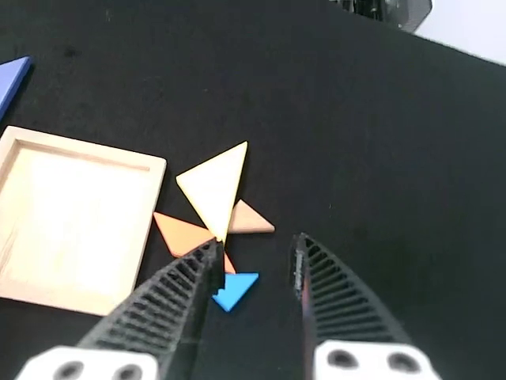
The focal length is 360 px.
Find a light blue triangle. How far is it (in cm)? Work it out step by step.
Pixel: (235, 289)
Opposite edges: (218, 303), (245, 272)
Apparent span = √((245 − 218)² + (303 − 272)²) = 41 px
True span ≈ 2.9 cm
Depth = focal length × true span / apparent span = 360 × 2.9 / 41 = 25.5 cm
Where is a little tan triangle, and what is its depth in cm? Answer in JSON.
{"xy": [248, 220], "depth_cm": 27.7}
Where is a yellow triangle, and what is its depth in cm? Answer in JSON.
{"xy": [213, 186], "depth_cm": 28.1}
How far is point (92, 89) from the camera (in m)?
0.294
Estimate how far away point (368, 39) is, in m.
0.367
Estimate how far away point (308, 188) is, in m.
0.297
